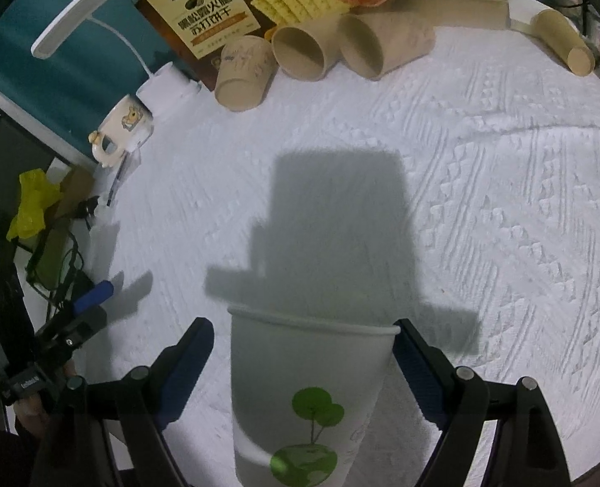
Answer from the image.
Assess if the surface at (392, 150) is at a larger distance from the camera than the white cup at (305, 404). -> Yes.
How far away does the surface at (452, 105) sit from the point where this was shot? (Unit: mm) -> Looks like 160 mm.
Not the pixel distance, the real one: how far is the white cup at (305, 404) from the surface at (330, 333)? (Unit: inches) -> Roughly 1.1 in.
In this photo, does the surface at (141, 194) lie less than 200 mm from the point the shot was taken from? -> No.
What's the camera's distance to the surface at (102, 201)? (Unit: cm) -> The depth is 33.3 cm.
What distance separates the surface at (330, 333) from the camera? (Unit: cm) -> Estimated at 7.6 cm.
